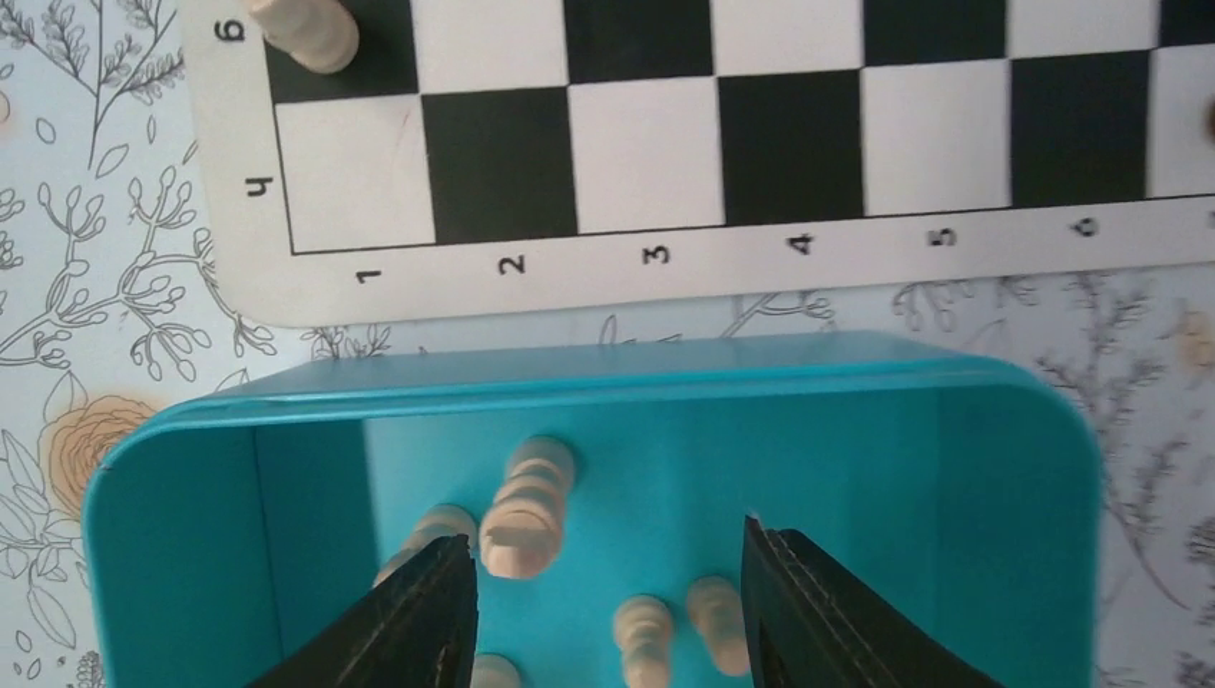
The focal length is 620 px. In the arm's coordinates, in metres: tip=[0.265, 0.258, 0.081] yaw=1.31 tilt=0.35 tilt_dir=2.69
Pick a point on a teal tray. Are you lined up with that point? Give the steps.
Teal tray: at (891, 445)
Going straight down, the gripper lands at: (608, 451)
Gap right in the picture ≈ 0.077 m
Gap up in the picture ≈ 0.000 m
Picture right, in the arm's axes = (cos(yaw), sin(yaw)) = (cos(1.31), sin(1.31)) = (0.258, 0.966)
Picture up, in the arm's axes = (-sin(yaw), cos(yaw)) = (-0.966, 0.258)
Move = gap right · picture right + gap up · picture up = 0.077 · (0.258, 0.966) + 0.000 · (-0.966, 0.258) = (0.020, 0.074) m
Target = tip + move = (0.265, 0.258) + (0.020, 0.074) = (0.285, 0.332) m
Length of the move = √(0.020² + 0.074²) = 0.077 m
Lined up (within 0.02 m)? 0.077 ≥ 0.02, so no
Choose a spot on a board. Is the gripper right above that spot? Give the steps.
Board: at (555, 154)
Going straight down, the gripper lands at: (608, 451)
Gap right in the picture ≈ -0.012 m
Gap up in the picture ≈ 0.077 m
Picture right, in the arm's axes = (cos(yaw), sin(yaw)) = (cos(1.31), sin(1.31)) = (0.258, 0.966)
Picture up, in the arm's axes = (-sin(yaw), cos(yaw)) = (-0.966, 0.258)
Move = gap right · picture right + gap up · picture up = -0.012 · (0.258, 0.966) + 0.077 · (-0.966, 0.258) = (-0.077, 0.008) m
Target = tip + move = (0.265, 0.258) + (-0.077, 0.008) = (0.188, 0.266) m
Length of the move = √((-0.077)² + 0.008²) = 0.077 m
Lined up (within 0.02 m)? 0.077 ≥ 0.02, so no
